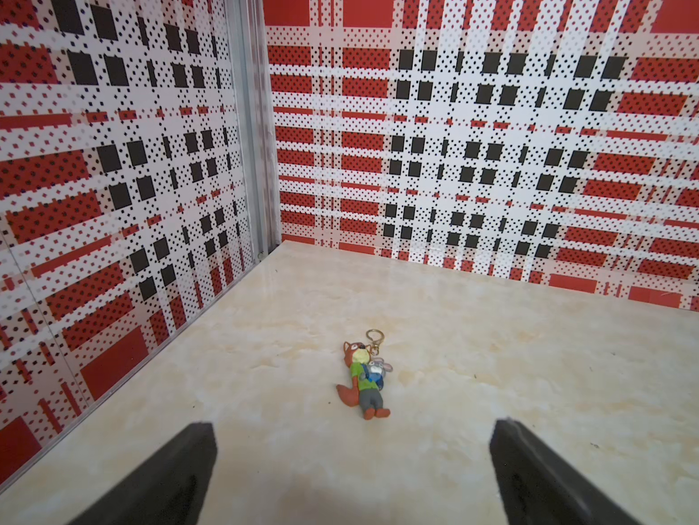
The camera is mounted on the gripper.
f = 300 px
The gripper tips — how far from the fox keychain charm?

19.4 cm

